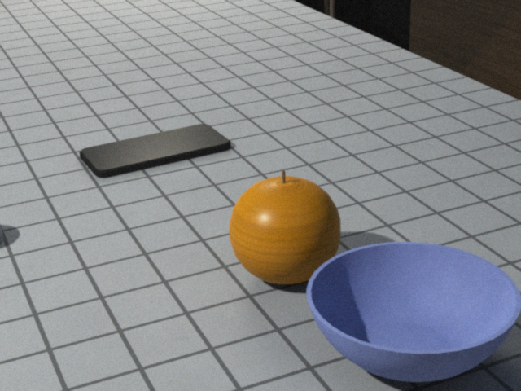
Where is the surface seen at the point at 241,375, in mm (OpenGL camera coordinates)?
(-12, -115, -570)

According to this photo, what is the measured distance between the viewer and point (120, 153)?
89.7cm

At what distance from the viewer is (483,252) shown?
0.703 meters

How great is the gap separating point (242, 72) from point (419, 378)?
69.2cm

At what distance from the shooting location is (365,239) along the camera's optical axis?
72.9 cm

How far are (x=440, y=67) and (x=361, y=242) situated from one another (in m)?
0.485

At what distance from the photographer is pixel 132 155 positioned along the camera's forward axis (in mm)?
890

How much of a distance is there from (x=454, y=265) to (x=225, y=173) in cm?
30.6

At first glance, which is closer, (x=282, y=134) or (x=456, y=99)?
(x=282, y=134)

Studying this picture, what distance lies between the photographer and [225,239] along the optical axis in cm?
74.0

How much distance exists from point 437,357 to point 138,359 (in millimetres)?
200

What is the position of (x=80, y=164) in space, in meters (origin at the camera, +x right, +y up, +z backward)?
(-0.181, 0.032, -0.897)

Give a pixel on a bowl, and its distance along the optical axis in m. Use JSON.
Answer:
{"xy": [413, 309], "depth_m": 0.618}

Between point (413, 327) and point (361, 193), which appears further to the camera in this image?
point (361, 193)

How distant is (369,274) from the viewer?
623 mm

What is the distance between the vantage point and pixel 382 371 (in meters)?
0.529

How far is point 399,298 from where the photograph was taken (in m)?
0.622

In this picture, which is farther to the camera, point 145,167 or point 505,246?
point 145,167
